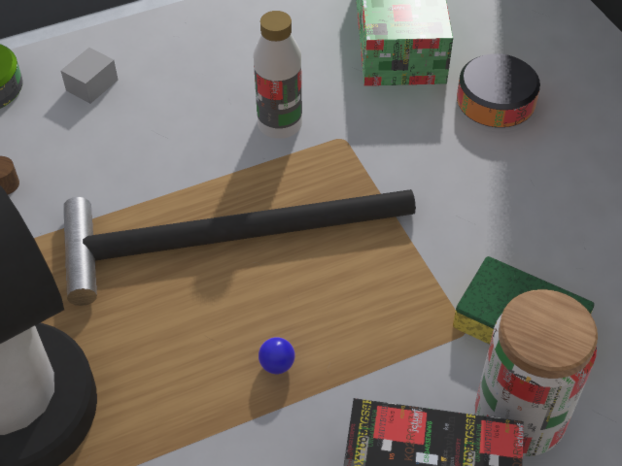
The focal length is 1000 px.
what is the distance from camera to the spot at (54, 138) minus the distance to the jar located at (537, 366)

My estimate is 33.3 centimeters.

What is the distance between the camera and the can located at (498, 90)?

104.7 centimeters.

how far is it the spot at (295, 32) to the spot at (66, 282)

About 42.0 centimeters apart.

Tell me: the spot at (295, 32) or the ball located at (276, 355), which is nearer the camera?

Should be the ball located at (276, 355).

